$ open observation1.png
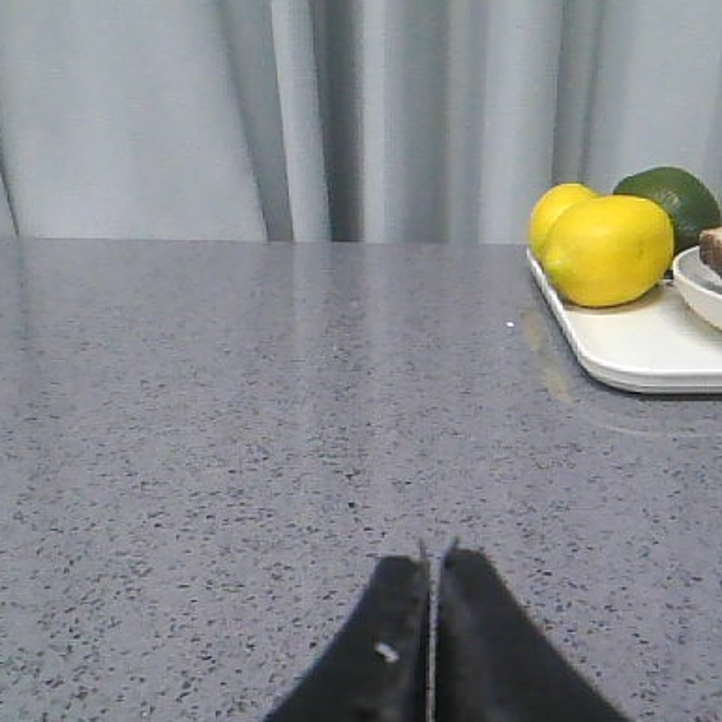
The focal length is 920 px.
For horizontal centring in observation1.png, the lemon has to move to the left.
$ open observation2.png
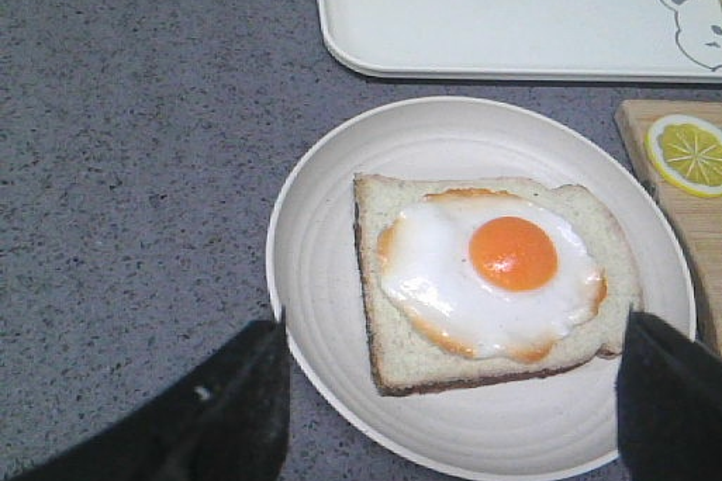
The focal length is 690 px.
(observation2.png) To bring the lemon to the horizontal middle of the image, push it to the left.
